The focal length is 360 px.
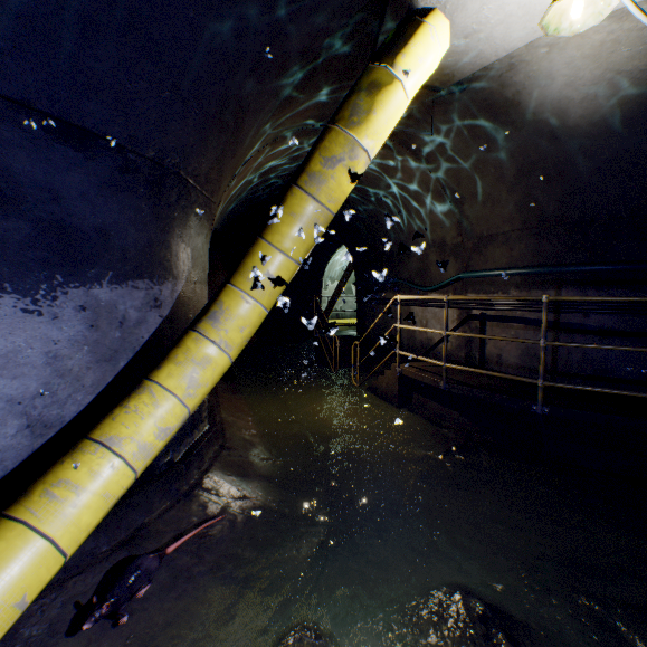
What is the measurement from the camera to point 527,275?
5321 millimetres

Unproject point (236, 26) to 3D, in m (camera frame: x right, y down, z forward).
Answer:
(-0.65, -2.26, 2.76)

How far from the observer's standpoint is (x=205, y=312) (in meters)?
2.72

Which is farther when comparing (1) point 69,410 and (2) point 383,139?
(2) point 383,139

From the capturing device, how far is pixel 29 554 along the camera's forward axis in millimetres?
1677

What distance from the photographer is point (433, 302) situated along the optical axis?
24.4ft

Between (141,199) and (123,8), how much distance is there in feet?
3.62

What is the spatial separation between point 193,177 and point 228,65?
0.94 meters

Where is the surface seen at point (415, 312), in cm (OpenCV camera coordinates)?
(214, -25, 821)

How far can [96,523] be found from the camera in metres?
2.00

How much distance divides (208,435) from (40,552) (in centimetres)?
219

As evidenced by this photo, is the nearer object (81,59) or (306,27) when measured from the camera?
(81,59)

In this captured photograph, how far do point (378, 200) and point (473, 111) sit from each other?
344 cm

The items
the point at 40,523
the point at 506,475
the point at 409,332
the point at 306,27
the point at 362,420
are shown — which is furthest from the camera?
the point at 409,332

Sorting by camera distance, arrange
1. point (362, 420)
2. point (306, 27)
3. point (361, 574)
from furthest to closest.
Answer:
point (362, 420), point (306, 27), point (361, 574)

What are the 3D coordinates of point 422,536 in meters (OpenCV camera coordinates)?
(0.93, 1.98, 3.26)

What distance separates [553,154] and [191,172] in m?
4.44

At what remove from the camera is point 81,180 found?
2.30m

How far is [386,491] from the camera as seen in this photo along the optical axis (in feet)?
13.3

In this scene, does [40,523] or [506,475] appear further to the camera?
[506,475]

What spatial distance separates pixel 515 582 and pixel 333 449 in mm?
2798

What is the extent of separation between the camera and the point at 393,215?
26.3 ft

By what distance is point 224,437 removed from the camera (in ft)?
14.5
